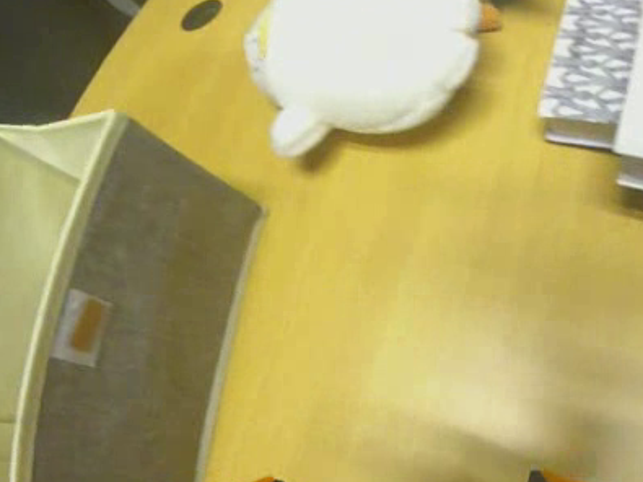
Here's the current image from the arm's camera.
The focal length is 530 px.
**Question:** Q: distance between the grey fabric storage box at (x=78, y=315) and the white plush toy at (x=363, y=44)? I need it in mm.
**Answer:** Approximately 251 mm

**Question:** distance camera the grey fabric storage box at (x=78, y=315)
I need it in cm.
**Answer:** Approximately 26.8 cm

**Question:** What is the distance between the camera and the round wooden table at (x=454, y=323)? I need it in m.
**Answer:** Approximately 0.329 m

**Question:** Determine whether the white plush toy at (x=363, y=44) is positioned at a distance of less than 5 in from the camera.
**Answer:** No

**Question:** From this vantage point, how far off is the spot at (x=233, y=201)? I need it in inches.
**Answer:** Approximately 15.2 in

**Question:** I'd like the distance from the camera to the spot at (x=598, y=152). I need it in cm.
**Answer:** Approximately 33.0 cm

